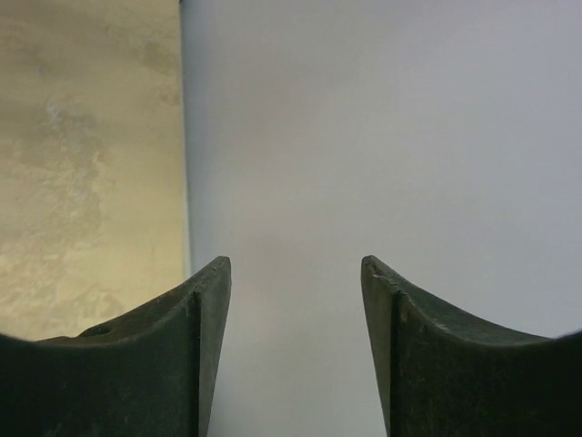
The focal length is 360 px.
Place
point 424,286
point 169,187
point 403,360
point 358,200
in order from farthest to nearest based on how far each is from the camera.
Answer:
1. point 169,187
2. point 358,200
3. point 424,286
4. point 403,360

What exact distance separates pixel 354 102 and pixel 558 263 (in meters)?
0.22

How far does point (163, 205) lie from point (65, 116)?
149mm

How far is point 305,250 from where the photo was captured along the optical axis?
39.6cm

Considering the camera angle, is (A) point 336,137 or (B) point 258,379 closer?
(A) point 336,137

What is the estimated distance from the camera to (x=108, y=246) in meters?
0.42

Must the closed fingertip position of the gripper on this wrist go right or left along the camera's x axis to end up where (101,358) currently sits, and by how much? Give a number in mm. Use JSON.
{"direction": "left", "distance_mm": 27}

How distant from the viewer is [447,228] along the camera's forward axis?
292 mm

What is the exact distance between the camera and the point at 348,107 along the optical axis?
14.08 inches

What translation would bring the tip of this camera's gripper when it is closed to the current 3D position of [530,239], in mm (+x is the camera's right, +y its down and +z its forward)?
(168, -4, 103)

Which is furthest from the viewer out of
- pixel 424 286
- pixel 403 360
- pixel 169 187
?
pixel 169 187

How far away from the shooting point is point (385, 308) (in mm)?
106

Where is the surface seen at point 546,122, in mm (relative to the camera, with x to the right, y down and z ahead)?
(174, -70, 246)

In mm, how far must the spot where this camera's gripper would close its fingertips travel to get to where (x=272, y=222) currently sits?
282

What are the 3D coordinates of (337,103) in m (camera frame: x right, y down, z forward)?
(0.042, -0.123, 0.367)

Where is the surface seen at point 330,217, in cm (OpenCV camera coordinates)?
(3.5, -0.6, 37.2)

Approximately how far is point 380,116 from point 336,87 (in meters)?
0.07

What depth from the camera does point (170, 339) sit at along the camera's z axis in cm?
7.9

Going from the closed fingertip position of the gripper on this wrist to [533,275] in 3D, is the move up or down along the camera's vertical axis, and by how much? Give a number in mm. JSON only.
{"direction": "down", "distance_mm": 21}

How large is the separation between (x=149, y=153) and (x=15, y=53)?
0.543 feet

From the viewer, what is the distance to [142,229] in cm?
45.6

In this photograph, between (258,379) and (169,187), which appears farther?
(169,187)

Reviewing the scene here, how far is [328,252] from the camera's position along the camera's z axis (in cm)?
37.4

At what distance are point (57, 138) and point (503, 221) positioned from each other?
0.45 metres

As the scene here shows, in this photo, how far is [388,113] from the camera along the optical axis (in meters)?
0.33

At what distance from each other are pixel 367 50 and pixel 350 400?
34.4 cm

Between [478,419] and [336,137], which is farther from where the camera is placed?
[336,137]
